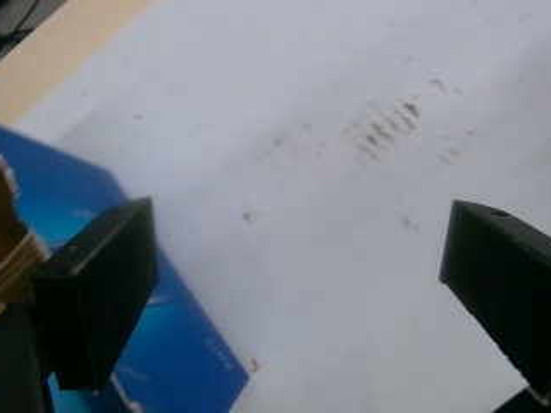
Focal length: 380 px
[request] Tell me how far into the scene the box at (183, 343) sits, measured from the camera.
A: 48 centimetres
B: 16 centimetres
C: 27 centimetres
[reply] C
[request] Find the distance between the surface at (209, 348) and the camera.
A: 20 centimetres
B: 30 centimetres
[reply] B
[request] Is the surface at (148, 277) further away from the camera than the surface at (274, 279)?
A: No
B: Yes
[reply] A
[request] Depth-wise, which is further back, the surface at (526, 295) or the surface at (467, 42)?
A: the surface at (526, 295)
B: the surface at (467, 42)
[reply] B
